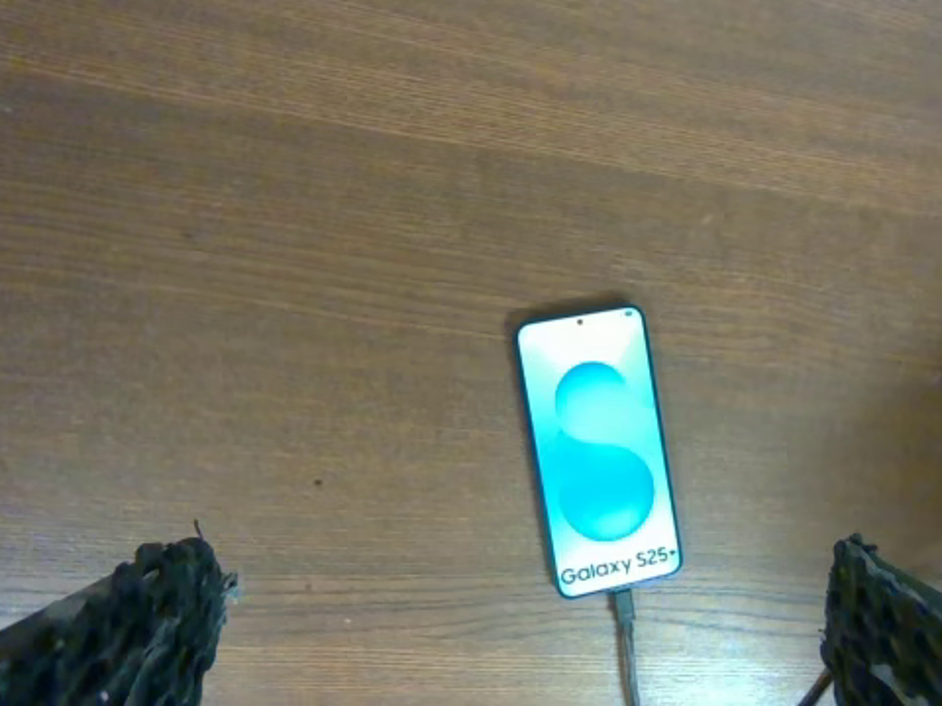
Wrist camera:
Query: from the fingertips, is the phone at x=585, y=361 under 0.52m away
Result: Yes
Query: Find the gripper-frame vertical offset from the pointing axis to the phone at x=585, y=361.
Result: Down: 0.089m
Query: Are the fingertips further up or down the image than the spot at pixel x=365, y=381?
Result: Down
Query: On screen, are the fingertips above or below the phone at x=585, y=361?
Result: Below
